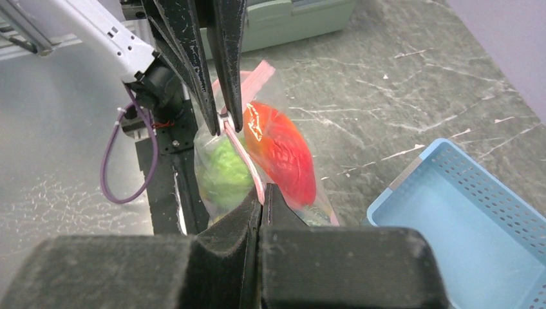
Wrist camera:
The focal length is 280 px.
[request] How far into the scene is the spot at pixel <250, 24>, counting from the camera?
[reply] approx. 0.565 m
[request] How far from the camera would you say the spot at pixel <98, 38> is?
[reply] approx. 0.394 m
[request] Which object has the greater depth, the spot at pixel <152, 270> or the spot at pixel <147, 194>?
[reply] the spot at pixel <147, 194>
